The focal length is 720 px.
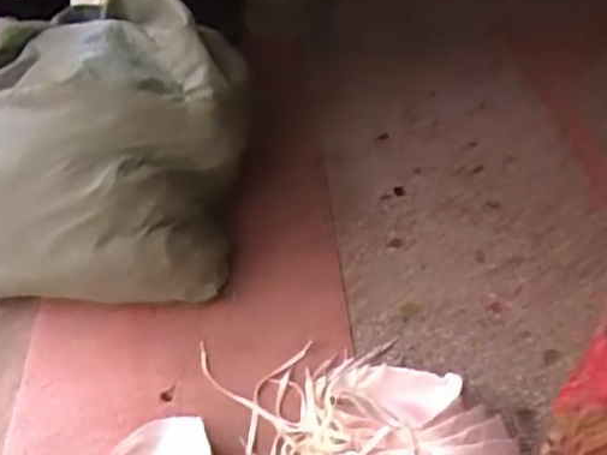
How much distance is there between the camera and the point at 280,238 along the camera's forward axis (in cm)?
136.6

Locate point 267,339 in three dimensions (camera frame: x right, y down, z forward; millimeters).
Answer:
(-58, 182, 1193)

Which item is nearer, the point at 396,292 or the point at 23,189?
the point at 23,189

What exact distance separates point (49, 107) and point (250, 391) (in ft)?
1.69

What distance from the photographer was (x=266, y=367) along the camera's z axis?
1143 millimetres

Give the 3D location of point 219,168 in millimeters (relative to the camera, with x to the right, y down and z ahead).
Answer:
(-139, -98, 1201)

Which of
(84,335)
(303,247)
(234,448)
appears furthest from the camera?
(303,247)

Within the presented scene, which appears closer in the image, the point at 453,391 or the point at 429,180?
the point at 453,391

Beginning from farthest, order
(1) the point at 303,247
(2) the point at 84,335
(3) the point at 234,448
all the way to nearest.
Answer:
(1) the point at 303,247 → (2) the point at 84,335 → (3) the point at 234,448

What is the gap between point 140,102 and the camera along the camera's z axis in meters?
1.08

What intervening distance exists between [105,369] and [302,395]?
308 millimetres

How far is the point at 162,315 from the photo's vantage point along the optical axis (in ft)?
3.96

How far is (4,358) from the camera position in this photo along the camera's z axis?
3.786 ft

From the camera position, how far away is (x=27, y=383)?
111.4 centimetres

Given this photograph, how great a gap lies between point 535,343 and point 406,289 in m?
0.23

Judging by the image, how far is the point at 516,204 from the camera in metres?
1.42

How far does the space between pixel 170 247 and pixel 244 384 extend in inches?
9.31

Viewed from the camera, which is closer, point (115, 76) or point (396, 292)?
point (115, 76)

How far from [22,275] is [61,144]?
0.22 metres

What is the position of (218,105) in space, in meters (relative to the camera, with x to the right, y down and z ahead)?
(-0.136, -0.196, 1.157)

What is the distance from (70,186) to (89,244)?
9.2 centimetres

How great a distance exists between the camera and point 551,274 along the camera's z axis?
4.177ft

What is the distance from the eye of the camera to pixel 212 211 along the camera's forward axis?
125.9cm
